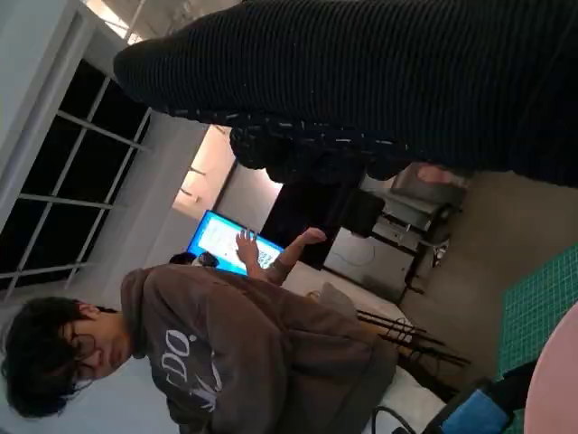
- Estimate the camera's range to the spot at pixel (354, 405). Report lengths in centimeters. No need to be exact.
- 69 cm.
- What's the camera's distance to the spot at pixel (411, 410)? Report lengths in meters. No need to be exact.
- 0.68 m.
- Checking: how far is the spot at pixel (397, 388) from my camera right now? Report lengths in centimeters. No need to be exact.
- 72 cm.
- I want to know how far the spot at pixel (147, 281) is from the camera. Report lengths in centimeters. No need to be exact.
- 78 cm.
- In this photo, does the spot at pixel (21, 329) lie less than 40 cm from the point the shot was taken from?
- No.
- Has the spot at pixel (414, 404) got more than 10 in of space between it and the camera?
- Yes.
